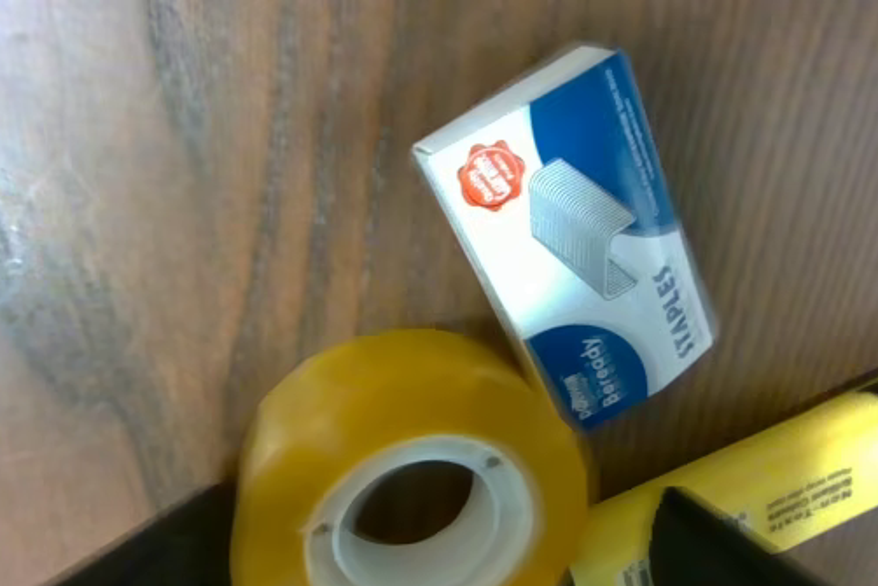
The straight-line distance between the gripper tips and the yellowish tape roll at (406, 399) is three centimetres.
The straight-line distance between the gripper tips and the barcode label at (635, 579) is four centimetres.
The straight-line distance between the gripper tips and the yellow highlighter is seven centimetres.
